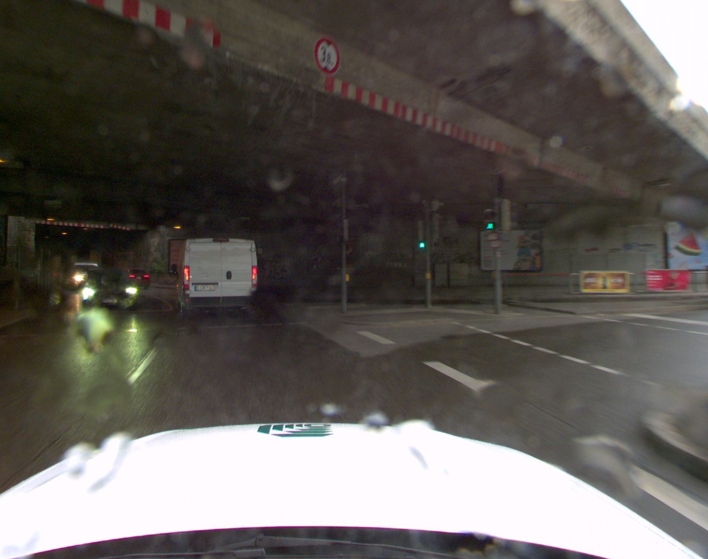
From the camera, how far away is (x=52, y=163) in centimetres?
1197

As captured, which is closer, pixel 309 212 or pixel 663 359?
pixel 663 359

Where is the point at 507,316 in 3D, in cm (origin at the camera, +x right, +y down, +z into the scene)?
(374, 89, 1208)

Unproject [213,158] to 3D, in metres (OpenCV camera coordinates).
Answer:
(-3.92, -3.30, 11.80)

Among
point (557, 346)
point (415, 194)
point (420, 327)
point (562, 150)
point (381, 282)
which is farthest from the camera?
point (381, 282)

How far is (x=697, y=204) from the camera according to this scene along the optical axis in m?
29.7

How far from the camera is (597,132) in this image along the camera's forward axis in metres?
13.6

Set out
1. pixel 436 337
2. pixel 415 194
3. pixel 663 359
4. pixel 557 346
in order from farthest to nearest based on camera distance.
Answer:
pixel 415 194
pixel 436 337
pixel 557 346
pixel 663 359

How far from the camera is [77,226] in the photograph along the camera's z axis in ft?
107

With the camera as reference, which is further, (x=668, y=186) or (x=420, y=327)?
(x=668, y=186)

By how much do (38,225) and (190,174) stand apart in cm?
2525

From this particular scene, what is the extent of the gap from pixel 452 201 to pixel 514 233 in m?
11.2

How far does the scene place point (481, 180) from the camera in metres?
15.6

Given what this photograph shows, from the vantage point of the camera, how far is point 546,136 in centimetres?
1345

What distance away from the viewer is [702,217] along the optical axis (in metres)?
29.7

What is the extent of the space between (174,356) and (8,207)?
2048 centimetres

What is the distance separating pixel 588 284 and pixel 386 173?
11.1 m

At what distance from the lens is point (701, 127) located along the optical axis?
51.3ft

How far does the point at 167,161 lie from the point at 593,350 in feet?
35.3

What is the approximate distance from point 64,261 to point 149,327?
168 ft

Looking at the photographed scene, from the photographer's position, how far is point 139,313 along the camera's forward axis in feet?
43.7

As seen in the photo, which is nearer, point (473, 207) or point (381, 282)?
point (473, 207)

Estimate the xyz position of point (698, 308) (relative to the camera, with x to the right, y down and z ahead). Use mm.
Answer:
(8974, 708, 13503)
